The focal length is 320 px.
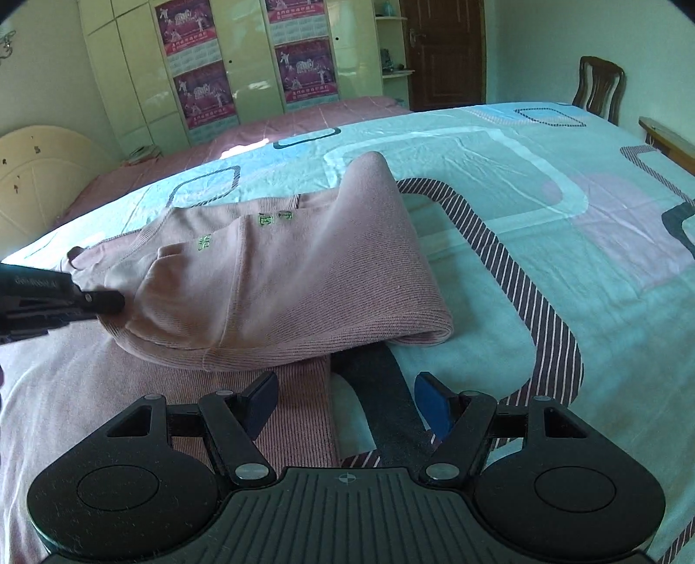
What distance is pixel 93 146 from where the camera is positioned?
1.521m

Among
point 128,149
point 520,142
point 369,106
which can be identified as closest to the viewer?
point 520,142

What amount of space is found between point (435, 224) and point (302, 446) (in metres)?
0.194

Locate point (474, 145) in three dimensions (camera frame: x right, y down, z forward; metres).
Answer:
(0.161, -0.195, 0.353)

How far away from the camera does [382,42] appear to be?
206.6cm

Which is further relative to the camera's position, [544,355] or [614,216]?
[614,216]

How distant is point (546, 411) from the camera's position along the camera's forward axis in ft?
0.245

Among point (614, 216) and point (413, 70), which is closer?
point (614, 216)

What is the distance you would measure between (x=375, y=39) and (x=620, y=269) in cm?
246.3

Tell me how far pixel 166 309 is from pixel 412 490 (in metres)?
0.195

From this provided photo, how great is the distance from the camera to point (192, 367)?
0.175 meters

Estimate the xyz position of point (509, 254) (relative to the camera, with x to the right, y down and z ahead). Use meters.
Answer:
(0.119, -0.033, 0.215)

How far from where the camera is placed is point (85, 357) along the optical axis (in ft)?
0.652

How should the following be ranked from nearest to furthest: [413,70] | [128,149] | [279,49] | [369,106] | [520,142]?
[520,142], [369,106], [279,49], [128,149], [413,70]

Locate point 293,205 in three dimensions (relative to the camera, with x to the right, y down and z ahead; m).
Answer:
(-0.049, -0.087, 0.288)

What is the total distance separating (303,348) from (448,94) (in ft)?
10.786

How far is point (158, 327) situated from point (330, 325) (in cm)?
11.5

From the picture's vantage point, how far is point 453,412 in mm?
94

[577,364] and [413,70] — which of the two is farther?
[413,70]

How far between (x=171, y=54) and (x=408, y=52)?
6.473 ft

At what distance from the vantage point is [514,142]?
35.0cm

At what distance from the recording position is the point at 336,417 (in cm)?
15.4

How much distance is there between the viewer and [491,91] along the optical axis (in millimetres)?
2569
